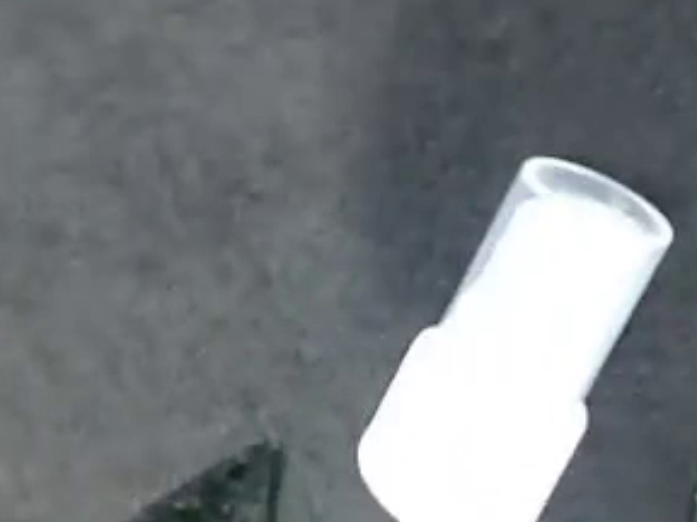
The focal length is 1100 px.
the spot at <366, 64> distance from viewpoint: 12 centimeters.
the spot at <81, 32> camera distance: 12 centimeters.
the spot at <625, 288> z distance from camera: 12 centimeters.
